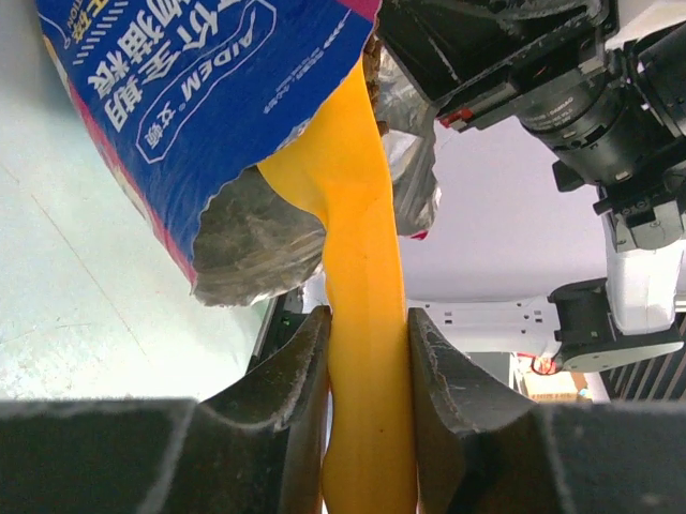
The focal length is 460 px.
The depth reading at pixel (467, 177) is 76 cm.
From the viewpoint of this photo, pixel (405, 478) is 11 cm away.
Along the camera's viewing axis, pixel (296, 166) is 15 cm out.
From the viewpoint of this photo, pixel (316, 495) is 9 cm away.
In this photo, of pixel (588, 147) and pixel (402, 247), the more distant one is pixel (402, 247).
